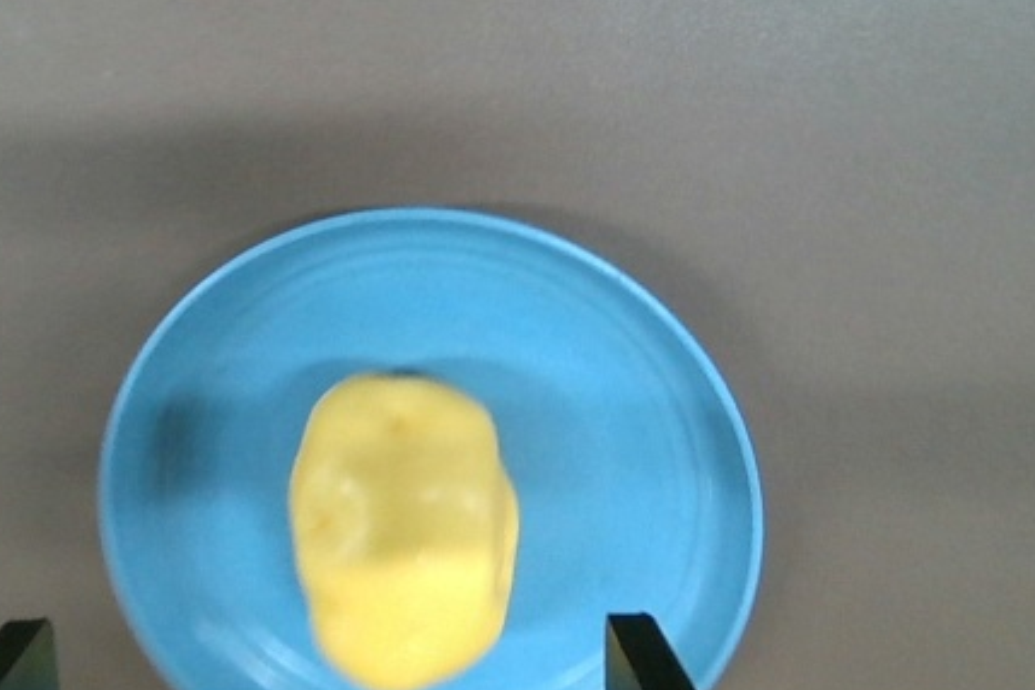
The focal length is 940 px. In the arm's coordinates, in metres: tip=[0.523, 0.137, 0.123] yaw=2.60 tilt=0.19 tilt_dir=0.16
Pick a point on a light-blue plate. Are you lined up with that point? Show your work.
Light-blue plate: at (642, 418)
Spot straight below the gripper: (392, 461)
Error right in the image ≈ 0.068 m
Error up in the image ≈ 0.000 m
Image right, in the arm's axes = (cos(yaw), sin(yaw)) = (cos(2.60), sin(2.60)) = (-0.857, 0.516)
Image up, in the arm's axes = (-sin(yaw), cos(yaw)) = (-0.516, -0.857)
Move = error right * image right + error up * image up = 0.068 * (-0.857, 0.516) + 0.000 * (-0.516, -0.857) = (-0.058, 0.035) m
New position = tip + move = (0.523, 0.137) + (-0.058, 0.035) = (0.465, 0.172) m
Length of the move = sqrt((-0.058)^2 + 0.035^2) = 0.068 m
Lined up (within 0.02 m)? 0.068 >= 0.02, so no
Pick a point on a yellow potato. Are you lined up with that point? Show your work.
Yellow potato: at (404, 527)
Spot straight below the gripper: (392, 461)
Error right in the image ≈ 0.004 m
Error up in the image ≈ -0.015 m
Image right, in the arm's axes = (cos(yaw), sin(yaw)) = (cos(2.60), sin(2.60)) = (-0.857, 0.516)
Image up, in the arm's axes = (-sin(yaw), cos(yaw)) = (-0.516, -0.857)
Move = error right * image right + error up * image up = 0.004 * (-0.857, 0.516) + (-0.015) * (-0.516, -0.857) = (0.004, 0.015) m
New position = tip + move = (0.523, 0.137) + (0.004, 0.015) = (0.527, 0.152) m
Length of the move = sqrt(0.004^2 + 0.015^2) = 0.016 m
Lined up (within 0.02 m)? 0.016 < 0.02, so yes
